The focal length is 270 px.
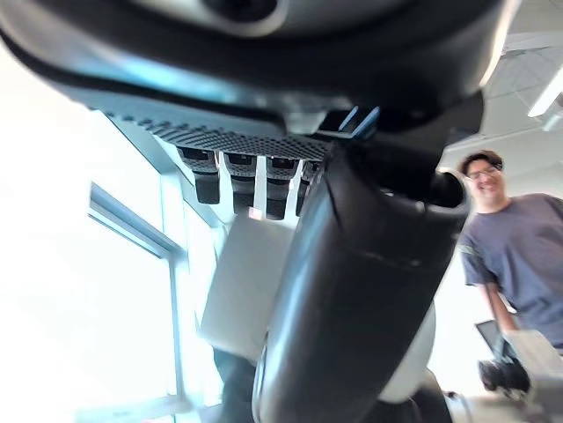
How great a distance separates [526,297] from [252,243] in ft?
4.666

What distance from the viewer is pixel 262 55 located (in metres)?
0.044

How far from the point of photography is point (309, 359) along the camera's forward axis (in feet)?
0.256

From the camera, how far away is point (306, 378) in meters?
0.082

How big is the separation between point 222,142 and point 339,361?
7.1 cm

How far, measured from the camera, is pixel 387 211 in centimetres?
5.2

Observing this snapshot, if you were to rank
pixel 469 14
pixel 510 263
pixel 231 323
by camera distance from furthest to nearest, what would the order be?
pixel 510 263
pixel 231 323
pixel 469 14

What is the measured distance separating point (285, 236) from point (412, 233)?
0.267 feet

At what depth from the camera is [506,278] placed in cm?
116.5

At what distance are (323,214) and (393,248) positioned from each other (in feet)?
0.054

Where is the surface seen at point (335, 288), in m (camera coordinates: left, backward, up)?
(-0.009, -0.060, -0.015)

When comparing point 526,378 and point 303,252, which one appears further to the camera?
point 526,378

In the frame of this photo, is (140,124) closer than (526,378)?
Yes

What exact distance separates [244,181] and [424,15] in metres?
0.101

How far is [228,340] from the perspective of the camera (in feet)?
0.411

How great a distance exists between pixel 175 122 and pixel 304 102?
3.1cm

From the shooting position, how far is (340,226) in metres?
0.056

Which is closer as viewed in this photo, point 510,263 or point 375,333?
point 375,333

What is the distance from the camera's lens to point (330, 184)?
0.059m

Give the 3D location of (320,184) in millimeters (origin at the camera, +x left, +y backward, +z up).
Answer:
(-6, -63, 8)

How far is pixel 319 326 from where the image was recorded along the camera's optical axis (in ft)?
0.218

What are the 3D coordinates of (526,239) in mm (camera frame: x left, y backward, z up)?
(-989, -1140, -83)

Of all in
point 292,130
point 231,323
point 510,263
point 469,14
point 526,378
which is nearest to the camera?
point 469,14
